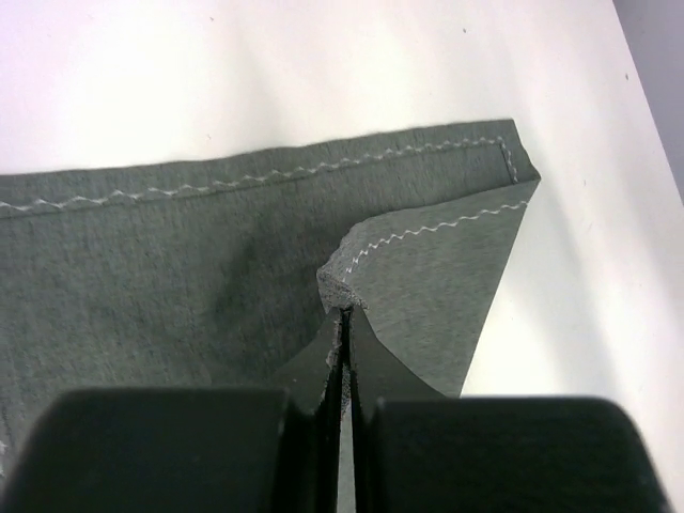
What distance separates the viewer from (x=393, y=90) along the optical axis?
390 millimetres

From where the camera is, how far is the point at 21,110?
0.878 ft

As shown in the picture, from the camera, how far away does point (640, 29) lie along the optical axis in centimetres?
61.1

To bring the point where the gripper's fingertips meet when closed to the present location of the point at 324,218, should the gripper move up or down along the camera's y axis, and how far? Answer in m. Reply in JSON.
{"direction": "up", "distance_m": 0.051}

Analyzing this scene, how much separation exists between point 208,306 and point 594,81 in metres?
0.533

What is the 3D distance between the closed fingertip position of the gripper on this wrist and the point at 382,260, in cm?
19.9

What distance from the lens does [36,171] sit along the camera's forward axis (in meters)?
0.265

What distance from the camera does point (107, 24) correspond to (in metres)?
0.298

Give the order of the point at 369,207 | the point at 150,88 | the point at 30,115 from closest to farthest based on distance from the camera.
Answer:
the point at 30,115, the point at 150,88, the point at 369,207

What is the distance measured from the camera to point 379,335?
0.335m

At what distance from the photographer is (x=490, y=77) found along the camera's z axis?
0.446m

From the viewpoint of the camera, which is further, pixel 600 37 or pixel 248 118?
pixel 600 37

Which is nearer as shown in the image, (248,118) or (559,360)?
(248,118)

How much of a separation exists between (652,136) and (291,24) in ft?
1.631

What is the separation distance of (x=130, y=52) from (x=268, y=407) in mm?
347

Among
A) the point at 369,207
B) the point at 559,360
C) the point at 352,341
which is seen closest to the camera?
the point at 352,341

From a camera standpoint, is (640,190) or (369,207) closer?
(369,207)

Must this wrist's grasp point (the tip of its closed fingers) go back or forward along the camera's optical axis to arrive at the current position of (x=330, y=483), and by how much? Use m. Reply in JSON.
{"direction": "back", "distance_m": 0.087}

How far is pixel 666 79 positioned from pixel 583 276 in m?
0.369

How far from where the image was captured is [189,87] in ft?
1.030

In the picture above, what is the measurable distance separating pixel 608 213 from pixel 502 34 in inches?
9.41

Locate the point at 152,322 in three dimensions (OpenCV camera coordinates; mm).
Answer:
(-129, 42, 275)

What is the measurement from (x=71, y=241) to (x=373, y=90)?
0.271m

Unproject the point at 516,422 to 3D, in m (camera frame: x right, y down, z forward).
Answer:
(0.013, 0.013, 0.033)

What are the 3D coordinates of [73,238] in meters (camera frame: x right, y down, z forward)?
(-0.175, -0.013, 0.265)

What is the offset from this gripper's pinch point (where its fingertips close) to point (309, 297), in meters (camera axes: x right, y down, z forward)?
(-0.028, 0.011, 0.174)

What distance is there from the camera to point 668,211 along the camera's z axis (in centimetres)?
53.8
